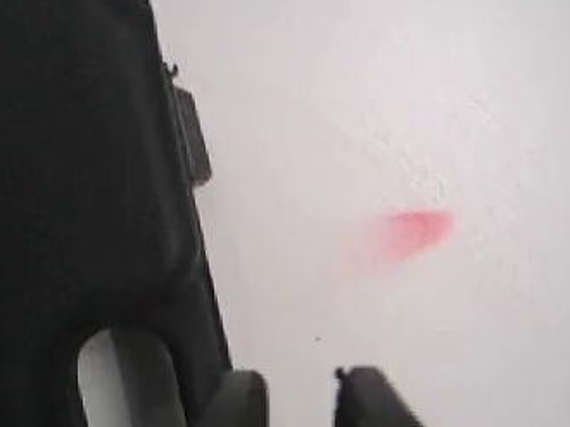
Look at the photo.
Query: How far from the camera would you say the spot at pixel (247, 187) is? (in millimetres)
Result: 242 mm
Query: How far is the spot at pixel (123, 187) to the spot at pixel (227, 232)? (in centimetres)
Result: 6.1 cm
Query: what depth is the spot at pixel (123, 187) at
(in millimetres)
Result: 184 mm
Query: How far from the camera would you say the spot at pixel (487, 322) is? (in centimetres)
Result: 25.1 cm
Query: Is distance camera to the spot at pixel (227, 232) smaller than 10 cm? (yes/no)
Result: no
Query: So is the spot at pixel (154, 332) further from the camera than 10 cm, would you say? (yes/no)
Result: yes
